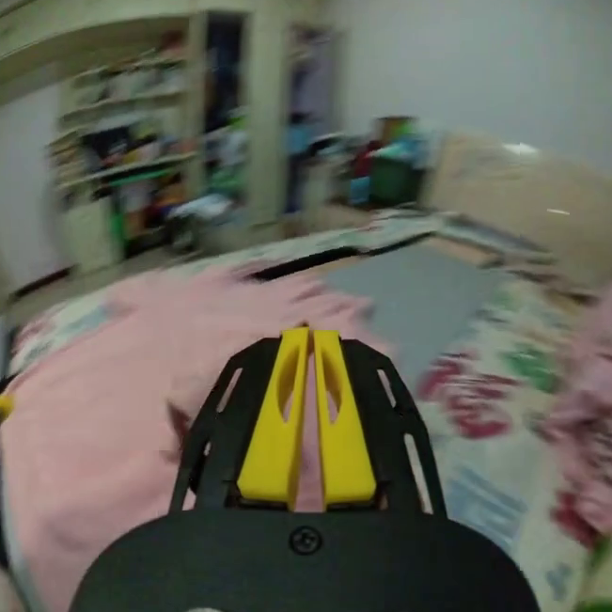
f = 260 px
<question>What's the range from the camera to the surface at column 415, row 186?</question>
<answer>2.199 m</answer>
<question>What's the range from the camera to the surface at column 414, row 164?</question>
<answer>2.053 m</answer>
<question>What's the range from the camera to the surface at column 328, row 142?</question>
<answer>2.554 m</answer>
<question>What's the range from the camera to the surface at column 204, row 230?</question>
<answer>2.999 m</answer>
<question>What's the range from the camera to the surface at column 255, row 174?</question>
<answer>2.989 m</answer>
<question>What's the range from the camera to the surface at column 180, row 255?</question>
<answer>2.832 m</answer>
